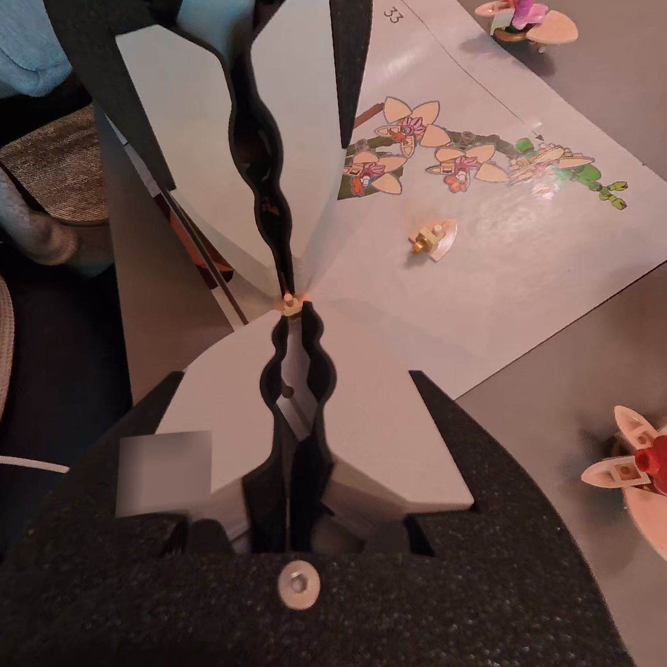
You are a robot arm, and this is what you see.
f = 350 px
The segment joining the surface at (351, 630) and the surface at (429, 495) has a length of 1.1 in.
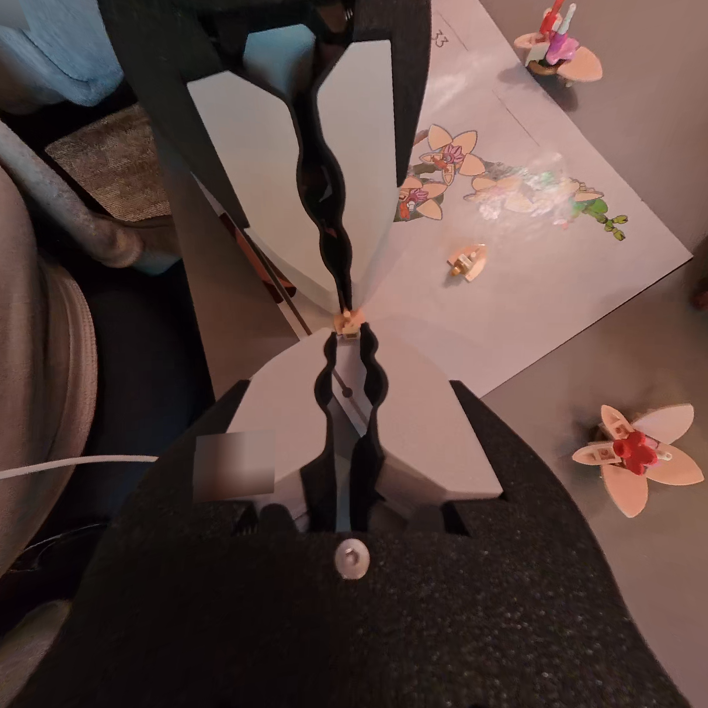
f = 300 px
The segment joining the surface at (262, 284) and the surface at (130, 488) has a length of 7.7 in.
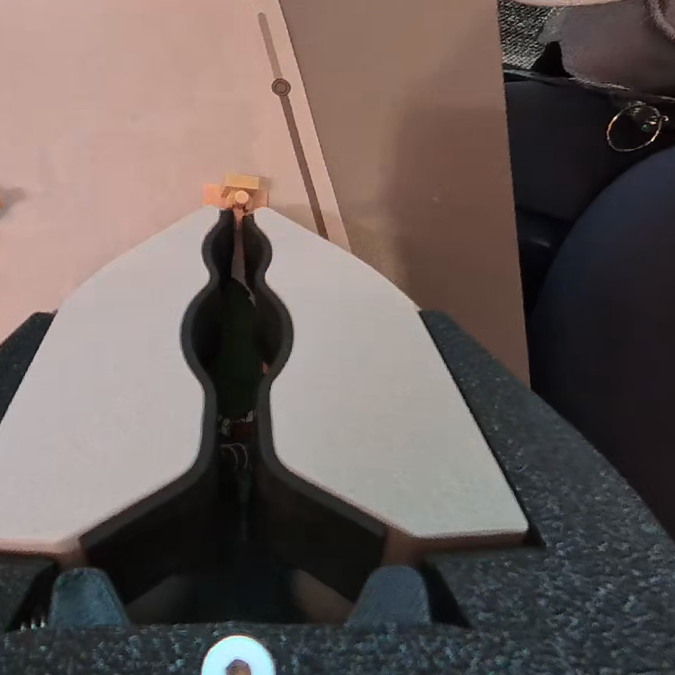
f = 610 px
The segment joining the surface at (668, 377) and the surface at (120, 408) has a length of 8.7 in.
